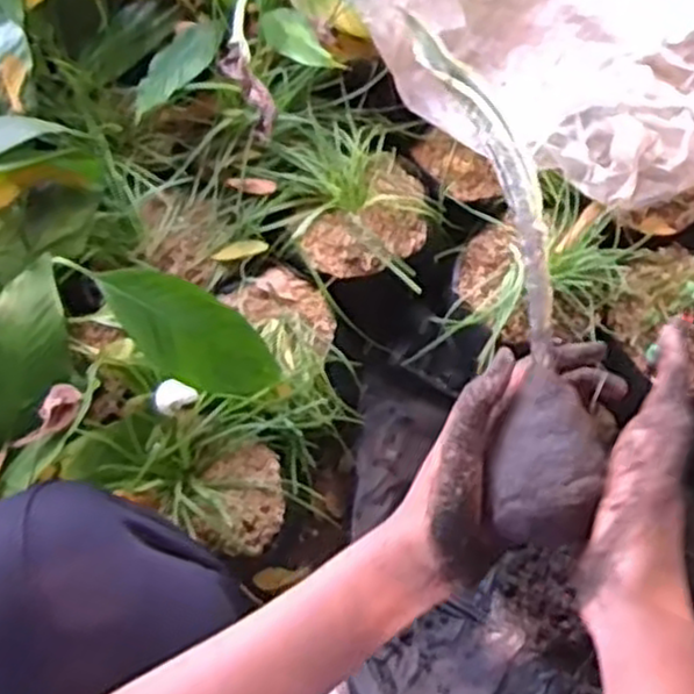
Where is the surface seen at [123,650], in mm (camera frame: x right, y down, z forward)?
(-108, 150, 460)

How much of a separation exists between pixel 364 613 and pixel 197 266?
49.7 centimetres

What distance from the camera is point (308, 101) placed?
850 mm

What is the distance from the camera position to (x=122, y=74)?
0.894 meters

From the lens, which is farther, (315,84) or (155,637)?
(315,84)

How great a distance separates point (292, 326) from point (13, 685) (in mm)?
411

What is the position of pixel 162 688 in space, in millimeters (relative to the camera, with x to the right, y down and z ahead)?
(-82, 155, 421)

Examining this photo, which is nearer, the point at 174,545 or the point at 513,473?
the point at 513,473

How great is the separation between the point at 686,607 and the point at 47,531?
0.320 meters

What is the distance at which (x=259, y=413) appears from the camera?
29.70 inches

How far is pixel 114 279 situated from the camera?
0.616 meters

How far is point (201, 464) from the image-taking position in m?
0.752

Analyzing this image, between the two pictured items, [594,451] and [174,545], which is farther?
[174,545]

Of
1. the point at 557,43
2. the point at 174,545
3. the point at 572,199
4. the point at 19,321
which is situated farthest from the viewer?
the point at 557,43

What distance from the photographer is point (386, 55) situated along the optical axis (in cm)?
81.1

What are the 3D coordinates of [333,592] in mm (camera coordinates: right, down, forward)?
(-4, 117, 426)

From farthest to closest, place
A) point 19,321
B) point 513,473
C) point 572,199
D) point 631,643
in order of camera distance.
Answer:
1. point 572,199
2. point 19,321
3. point 513,473
4. point 631,643

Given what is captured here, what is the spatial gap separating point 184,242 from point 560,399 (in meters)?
0.536

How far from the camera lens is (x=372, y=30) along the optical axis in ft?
2.647

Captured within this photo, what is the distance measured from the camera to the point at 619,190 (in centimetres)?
74.4

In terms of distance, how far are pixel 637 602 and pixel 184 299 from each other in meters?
0.398

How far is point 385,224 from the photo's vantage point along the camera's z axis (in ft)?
2.720

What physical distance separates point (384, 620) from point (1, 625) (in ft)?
0.616
